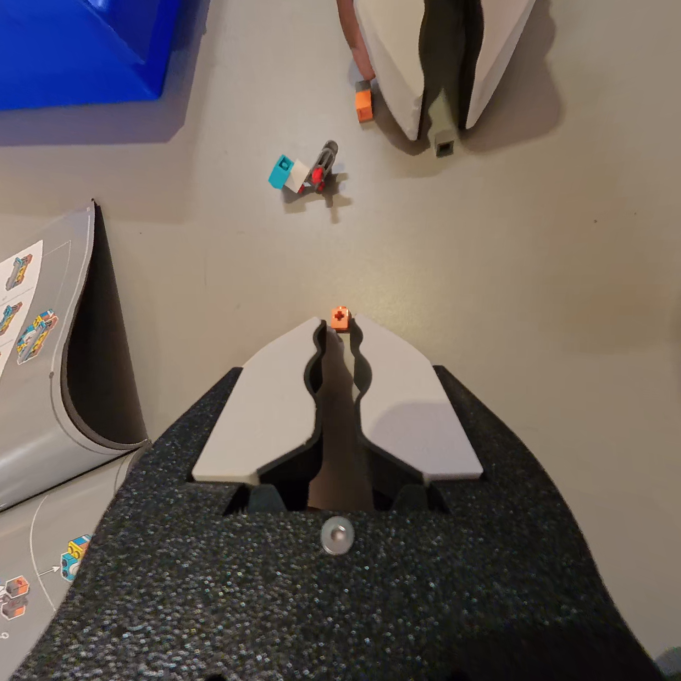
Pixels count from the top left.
> Estimate how far from the lens the blue bin @ <81, 51> is.
16.0 centimeters
> Report the depth value at the spot at <607, 16>.
13.8 centimeters
> What depth would a depth sensor at the camera report for the open instruction booklet @ <40, 350>?
14.6 centimeters
> The spot at <589, 70> is how far from the camera?
13.7 centimeters
> What's the distance from my viewpoint to the small orange brick @ <339, 317>?
14.5 centimeters
> The spot at <540, 153> vs the spot at <641, 532>: how much deeper into the scene is the first?
2.5 centimeters
> Is it the spot at <210, 310> or the spot at <242, 386> that's farther from the camera?
The spot at <210, 310>
> Can you tell how far the spot at <80, 122> is from the camera?
20.6 centimeters
